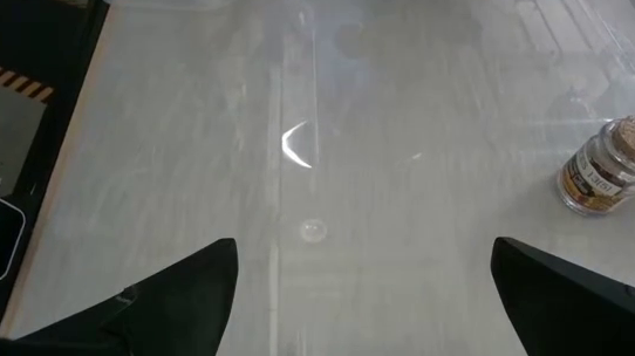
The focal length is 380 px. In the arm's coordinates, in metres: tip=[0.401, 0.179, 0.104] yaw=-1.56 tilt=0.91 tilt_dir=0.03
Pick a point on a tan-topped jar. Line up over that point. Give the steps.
Tan-topped jar: pixel (625, 158)
Going straight down, the gripper lands at: (363, 336)
Gap right in the image ≈ 0.142 m
Gap up in the image ≈ 0.082 m
Image right, in the arm's axes = (cos(yaw), sin(yaw)) = (cos(-1.56), sin(-1.56)) = (0.011, -1.000)
Image up, in the arm's axes = (-sin(yaw), cos(yaw)) = (1.000, 0.011)
Move = gap right × image right + gap up × image up = 0.142 × (0.011, -1.000) + 0.082 × (1.000, 0.011) = (0.084, -0.141) m
Goal = tip + move = (0.401, 0.179) + (0.084, -0.141) = (0.485, 0.038) m
Length of the move = √(0.084² + (-0.141)²) = 0.164 m
Lined up to begin with (within 0.02 m)? 0.164 ≥ 0.02, so no
